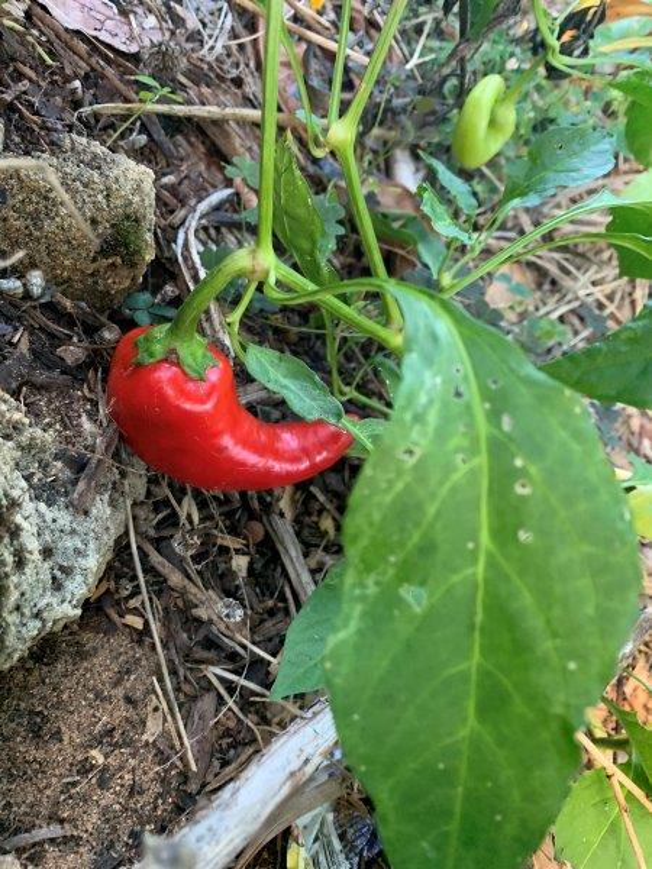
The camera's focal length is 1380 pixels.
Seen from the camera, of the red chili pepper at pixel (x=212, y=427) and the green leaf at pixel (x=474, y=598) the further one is the red chili pepper.
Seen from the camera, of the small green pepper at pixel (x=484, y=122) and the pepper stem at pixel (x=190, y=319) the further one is the small green pepper.
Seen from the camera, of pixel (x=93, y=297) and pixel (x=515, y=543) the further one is pixel (x=93, y=297).
